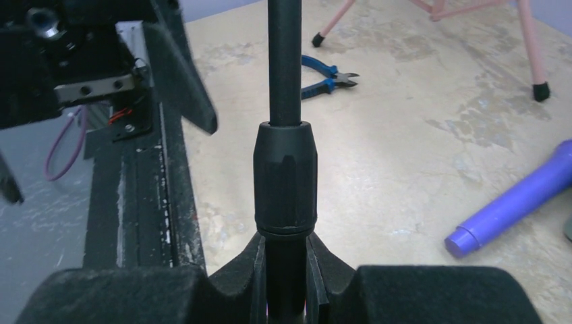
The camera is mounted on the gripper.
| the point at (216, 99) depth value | 537 millimeters |
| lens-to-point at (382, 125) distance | 451 millimeters |
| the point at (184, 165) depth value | 457 millimeters |
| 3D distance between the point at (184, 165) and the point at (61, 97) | 281 millimeters |
